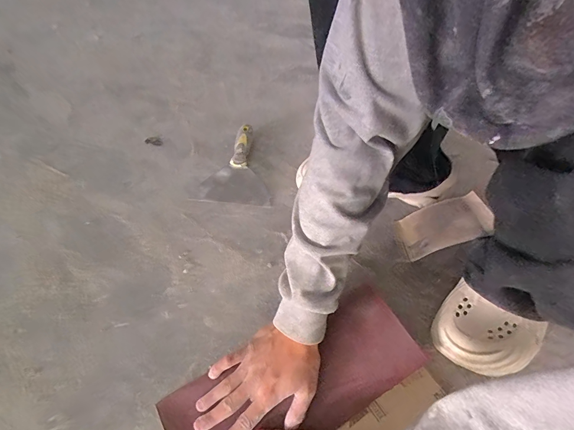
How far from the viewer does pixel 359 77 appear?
0.269 metres

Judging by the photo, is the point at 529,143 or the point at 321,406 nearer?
the point at 529,143

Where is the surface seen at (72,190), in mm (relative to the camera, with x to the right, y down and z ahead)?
(-382, -44, 585)

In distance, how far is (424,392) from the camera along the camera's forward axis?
0.410 metres

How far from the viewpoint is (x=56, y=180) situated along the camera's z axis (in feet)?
1.923

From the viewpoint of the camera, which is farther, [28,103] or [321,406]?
[28,103]

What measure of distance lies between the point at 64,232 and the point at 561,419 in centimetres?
62.6

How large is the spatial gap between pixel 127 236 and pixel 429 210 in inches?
19.43

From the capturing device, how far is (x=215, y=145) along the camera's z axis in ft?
2.237

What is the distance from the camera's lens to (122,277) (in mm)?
490

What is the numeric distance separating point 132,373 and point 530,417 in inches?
16.11

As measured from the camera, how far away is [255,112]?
750mm

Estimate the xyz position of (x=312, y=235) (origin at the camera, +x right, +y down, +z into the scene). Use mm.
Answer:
(27, 22, 354)

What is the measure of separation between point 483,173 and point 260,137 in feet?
1.480

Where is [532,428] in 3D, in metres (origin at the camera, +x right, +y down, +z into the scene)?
(0.157, 0.137, 0.212)

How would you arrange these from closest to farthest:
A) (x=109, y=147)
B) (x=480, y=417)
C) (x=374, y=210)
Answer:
(x=480, y=417)
(x=374, y=210)
(x=109, y=147)

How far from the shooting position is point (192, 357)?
16.82 inches

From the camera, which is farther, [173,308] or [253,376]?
[173,308]

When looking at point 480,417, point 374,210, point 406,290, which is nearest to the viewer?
point 480,417

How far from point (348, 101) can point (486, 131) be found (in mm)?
117

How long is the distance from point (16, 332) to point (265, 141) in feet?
1.661

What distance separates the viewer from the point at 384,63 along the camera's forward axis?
0.865 feet

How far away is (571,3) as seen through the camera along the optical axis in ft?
0.561
